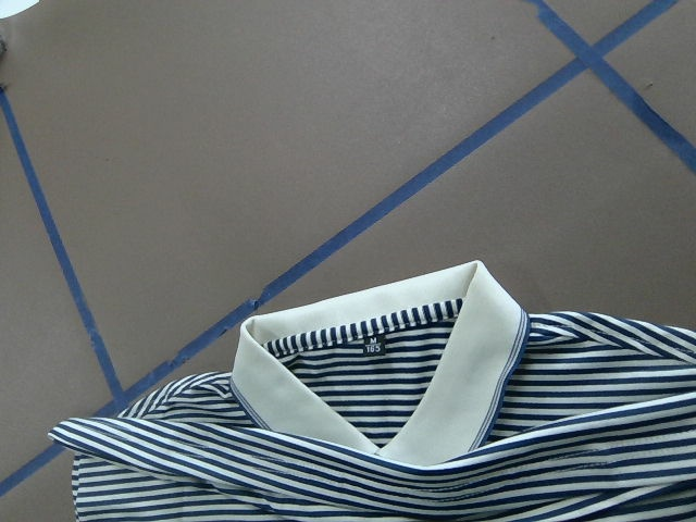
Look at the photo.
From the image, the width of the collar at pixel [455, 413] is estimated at 9.9 cm.
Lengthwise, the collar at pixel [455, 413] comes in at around 16.2 cm.
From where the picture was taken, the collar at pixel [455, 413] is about 26.2 cm away.
